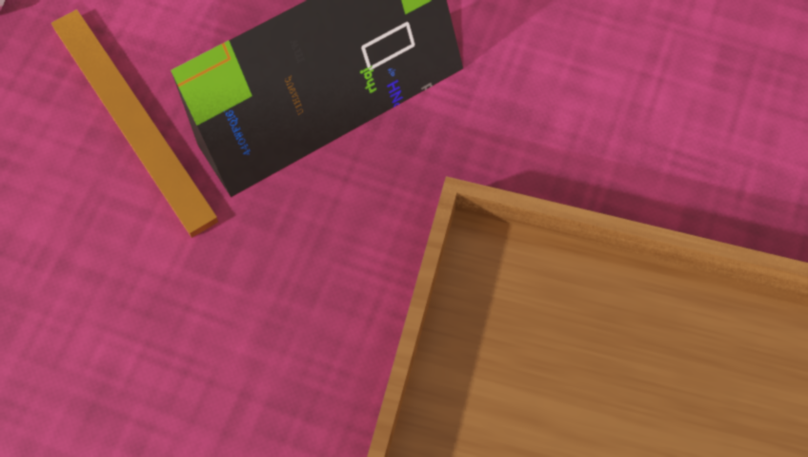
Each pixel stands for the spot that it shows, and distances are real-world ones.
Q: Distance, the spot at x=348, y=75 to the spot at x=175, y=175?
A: ~8.6 centimetres
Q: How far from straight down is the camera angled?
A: ~24 degrees
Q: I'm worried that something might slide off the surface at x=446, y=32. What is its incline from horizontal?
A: ~64 degrees
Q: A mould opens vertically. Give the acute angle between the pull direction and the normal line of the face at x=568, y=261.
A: ~0 degrees
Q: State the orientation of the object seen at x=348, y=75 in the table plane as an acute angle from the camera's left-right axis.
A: ~33 degrees
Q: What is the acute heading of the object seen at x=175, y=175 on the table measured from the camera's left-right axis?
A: ~56 degrees
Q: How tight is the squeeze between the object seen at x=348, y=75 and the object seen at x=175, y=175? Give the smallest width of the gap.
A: ~1.0 centimetres
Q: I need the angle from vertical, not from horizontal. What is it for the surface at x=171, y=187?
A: ~90 degrees
